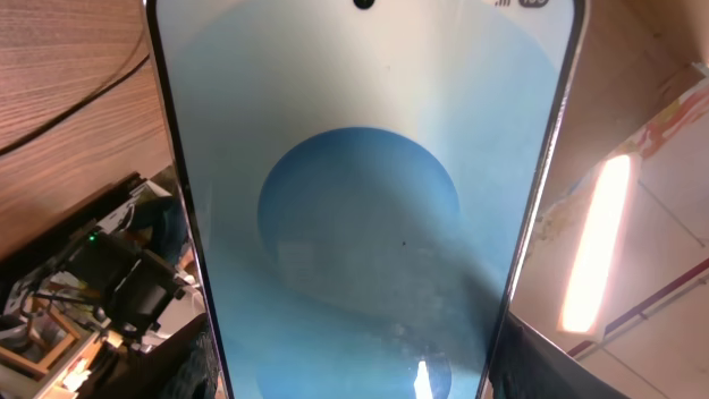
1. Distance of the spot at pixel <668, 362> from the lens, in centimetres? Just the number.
227.1
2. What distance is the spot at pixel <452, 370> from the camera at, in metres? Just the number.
0.093
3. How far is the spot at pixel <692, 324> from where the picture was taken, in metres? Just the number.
2.248
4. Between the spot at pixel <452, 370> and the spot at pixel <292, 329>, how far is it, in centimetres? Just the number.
4.2
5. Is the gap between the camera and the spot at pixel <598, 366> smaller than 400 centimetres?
yes
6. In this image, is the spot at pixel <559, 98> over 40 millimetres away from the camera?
yes
